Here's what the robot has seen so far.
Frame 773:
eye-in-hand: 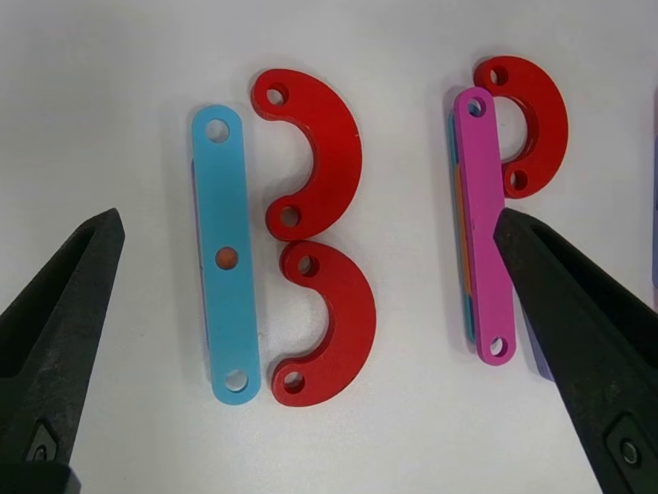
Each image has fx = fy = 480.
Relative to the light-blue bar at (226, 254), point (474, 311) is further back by 44 millimetres.
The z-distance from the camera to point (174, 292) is 192 millimetres.
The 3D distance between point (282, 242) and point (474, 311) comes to 98 millimetres.
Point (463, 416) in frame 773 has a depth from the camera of 245 millimetres.
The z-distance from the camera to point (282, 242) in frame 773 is 208 millimetres.
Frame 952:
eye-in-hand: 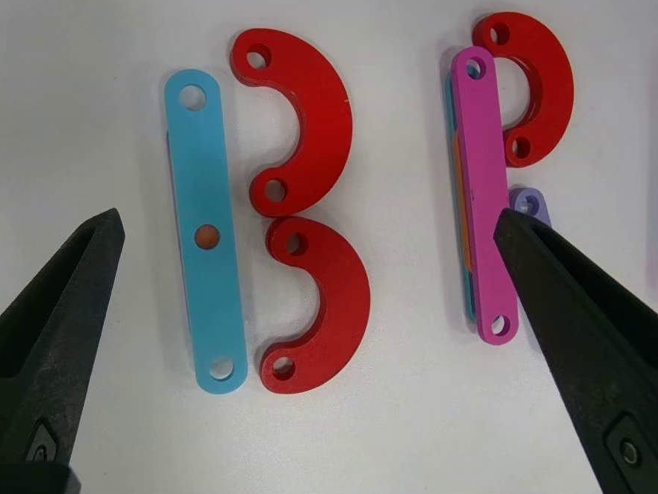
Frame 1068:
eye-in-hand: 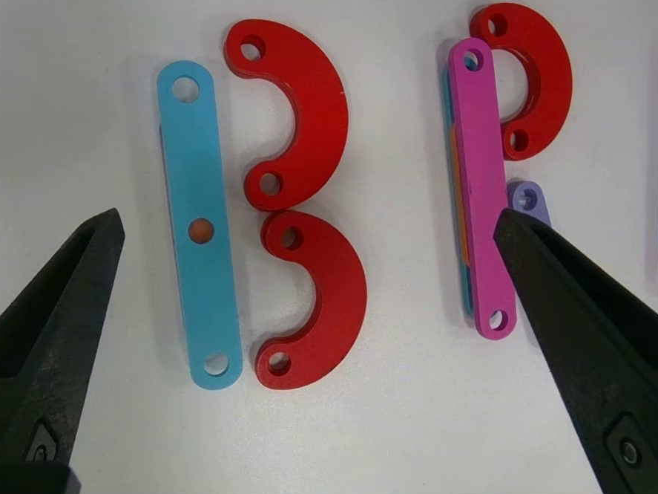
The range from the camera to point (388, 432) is 218 millimetres.
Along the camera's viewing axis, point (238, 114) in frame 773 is 199 millimetres out.
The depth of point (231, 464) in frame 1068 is 193 millimetres.
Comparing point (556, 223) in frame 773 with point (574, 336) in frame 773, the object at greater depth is point (556, 223) in frame 773.
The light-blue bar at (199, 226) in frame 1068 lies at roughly 173 millimetres from the camera.
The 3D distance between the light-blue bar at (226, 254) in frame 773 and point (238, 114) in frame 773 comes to 60 millimetres.
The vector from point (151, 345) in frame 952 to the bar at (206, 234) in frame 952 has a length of 49 millimetres.
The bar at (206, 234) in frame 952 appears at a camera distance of 176 millimetres.
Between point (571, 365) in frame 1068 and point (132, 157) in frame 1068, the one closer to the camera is point (571, 365) in frame 1068.
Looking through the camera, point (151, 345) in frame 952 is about 179 millimetres away.
